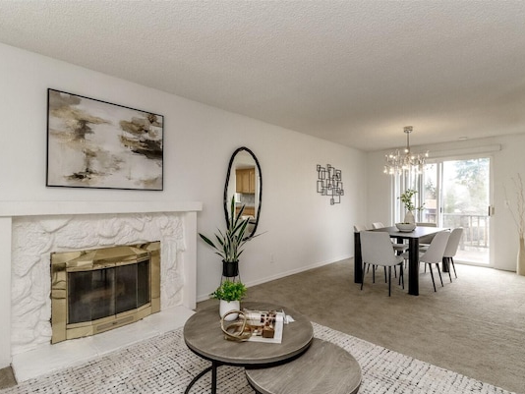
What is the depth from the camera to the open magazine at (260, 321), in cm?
187.4
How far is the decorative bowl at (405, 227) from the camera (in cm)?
451.6
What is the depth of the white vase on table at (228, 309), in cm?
202.5
